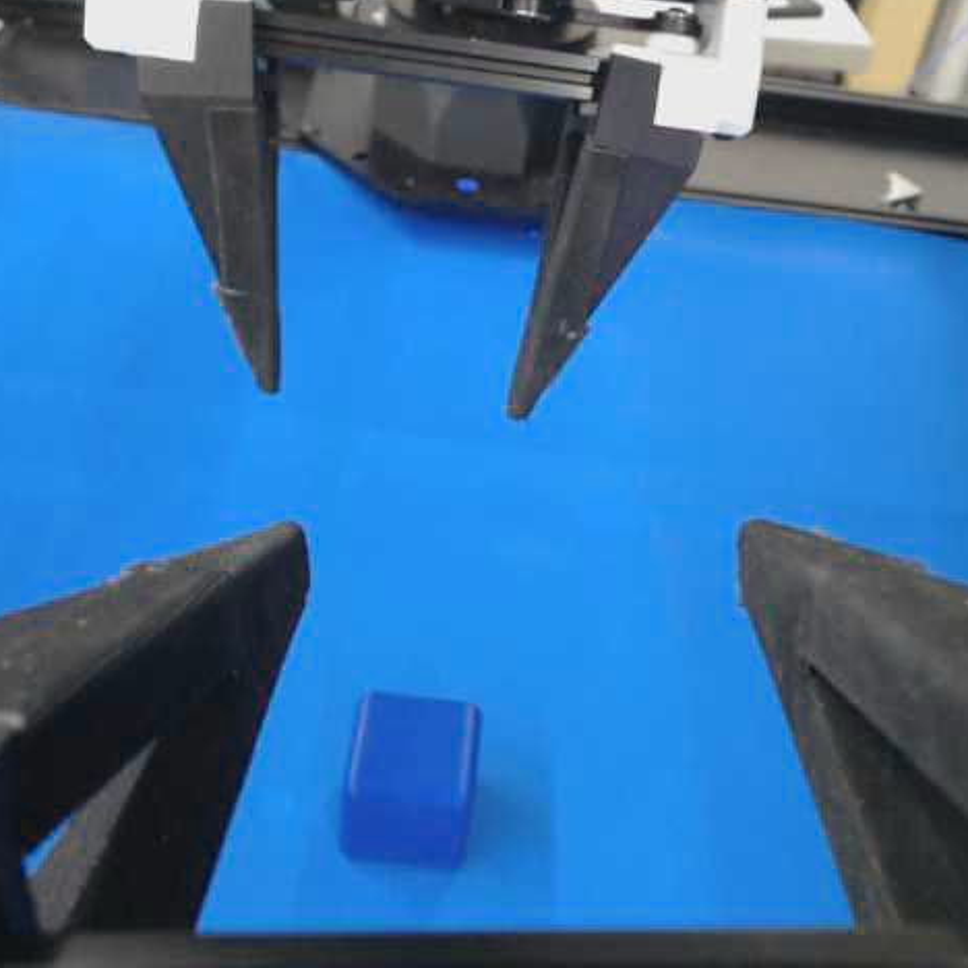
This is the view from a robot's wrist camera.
How much is the width of the block? (in cm) -> 3.8 cm
Of the block and the black frame rail, which has the smaller depth? -> the block
Quick check: how far is the block at column 410, row 776 from the black frame rail at column 964, row 180? (in cm) -> 61.9 cm
